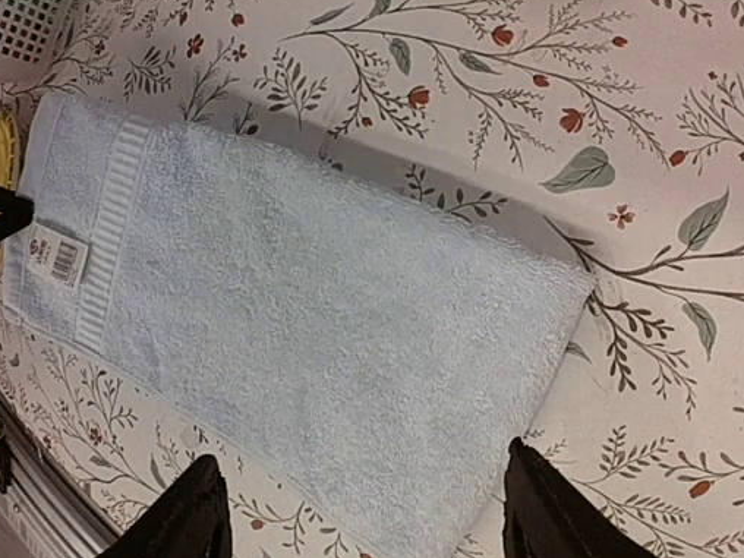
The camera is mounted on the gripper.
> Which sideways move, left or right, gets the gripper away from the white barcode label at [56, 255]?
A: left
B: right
B
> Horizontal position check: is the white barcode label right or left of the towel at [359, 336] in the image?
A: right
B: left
B
